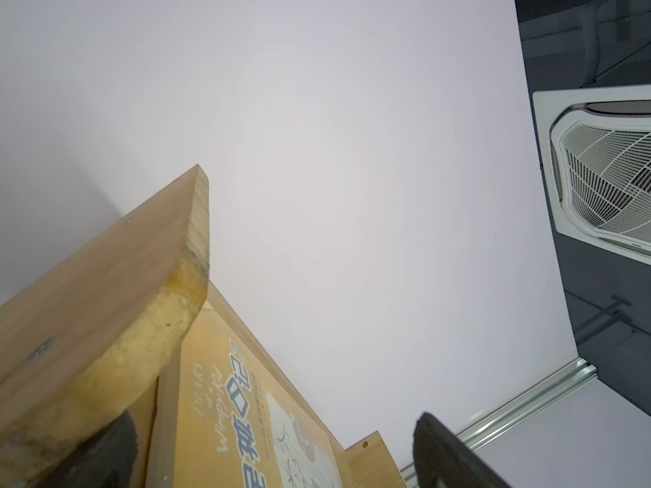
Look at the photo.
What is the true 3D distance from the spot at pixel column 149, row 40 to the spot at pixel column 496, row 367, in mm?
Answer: 831 millimetres
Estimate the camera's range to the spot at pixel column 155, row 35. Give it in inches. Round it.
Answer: 13 inches
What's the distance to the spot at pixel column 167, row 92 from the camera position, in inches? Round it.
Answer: 14 inches
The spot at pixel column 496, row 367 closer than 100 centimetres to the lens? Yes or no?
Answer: yes
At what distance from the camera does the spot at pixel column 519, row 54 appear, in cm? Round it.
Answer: 51 centimetres
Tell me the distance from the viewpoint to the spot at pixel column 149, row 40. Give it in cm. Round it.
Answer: 33 centimetres
